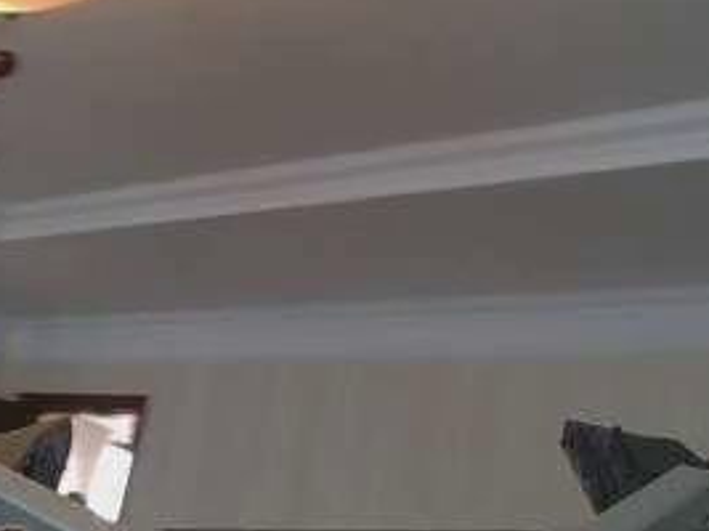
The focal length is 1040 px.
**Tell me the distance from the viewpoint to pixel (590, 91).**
2.88 metres

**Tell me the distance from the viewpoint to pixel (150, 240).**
4.07 metres

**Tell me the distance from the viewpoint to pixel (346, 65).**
2.92 metres

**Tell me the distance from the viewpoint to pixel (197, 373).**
4.87 metres

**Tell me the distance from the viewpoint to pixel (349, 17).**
2.70 metres

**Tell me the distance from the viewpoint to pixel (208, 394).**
4.79 metres

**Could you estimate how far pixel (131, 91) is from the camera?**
3.24 metres

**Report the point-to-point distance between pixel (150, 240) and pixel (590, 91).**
1.92 metres

